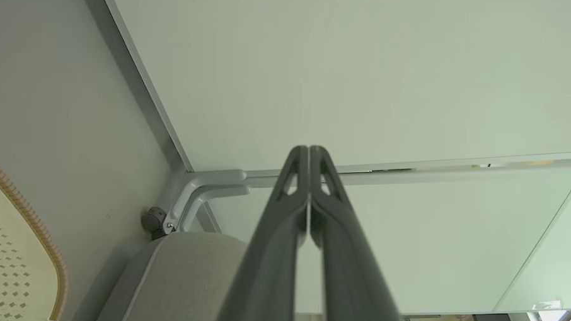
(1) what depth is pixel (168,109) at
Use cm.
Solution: ~79.3 centimetres
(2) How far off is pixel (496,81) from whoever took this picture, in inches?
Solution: ~25.6 inches
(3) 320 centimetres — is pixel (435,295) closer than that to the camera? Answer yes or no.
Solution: yes
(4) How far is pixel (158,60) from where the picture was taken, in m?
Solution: ~0.703 metres
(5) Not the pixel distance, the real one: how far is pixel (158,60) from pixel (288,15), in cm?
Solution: ~31.8 centimetres
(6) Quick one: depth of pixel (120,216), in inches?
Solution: ~28.8 inches
